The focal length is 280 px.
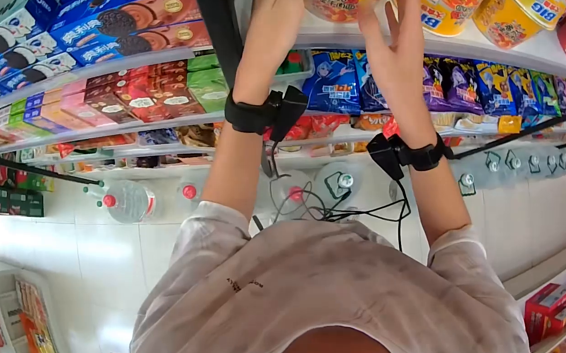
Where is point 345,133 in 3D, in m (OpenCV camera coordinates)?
(0.199, -0.136, 0.872)

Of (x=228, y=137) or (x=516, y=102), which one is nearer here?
(x=228, y=137)

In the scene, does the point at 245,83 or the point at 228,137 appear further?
the point at 228,137

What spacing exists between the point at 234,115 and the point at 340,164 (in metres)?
0.982

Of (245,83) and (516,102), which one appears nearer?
(245,83)

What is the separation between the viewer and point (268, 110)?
30.9 cm

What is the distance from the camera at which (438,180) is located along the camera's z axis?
335 mm

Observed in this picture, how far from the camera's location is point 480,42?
342 mm

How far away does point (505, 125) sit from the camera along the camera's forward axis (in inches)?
35.27

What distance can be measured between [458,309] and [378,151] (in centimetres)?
21.2

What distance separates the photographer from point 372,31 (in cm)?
25.3

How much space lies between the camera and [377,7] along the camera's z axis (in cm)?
31.7

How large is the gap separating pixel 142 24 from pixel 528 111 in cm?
96.5

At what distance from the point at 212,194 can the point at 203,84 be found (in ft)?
0.739

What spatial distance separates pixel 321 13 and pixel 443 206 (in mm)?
314

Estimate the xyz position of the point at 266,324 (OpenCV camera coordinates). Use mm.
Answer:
(-17, 134, 228)

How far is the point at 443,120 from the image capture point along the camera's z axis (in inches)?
34.00

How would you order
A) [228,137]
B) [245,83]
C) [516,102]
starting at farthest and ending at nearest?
1. [516,102]
2. [228,137]
3. [245,83]

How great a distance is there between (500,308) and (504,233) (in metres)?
2.033

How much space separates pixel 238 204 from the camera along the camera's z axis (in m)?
0.384

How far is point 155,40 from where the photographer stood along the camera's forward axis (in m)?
0.296

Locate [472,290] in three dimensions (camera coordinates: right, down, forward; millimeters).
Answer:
(201, 131, 235)

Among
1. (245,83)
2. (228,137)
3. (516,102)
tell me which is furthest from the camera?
(516,102)
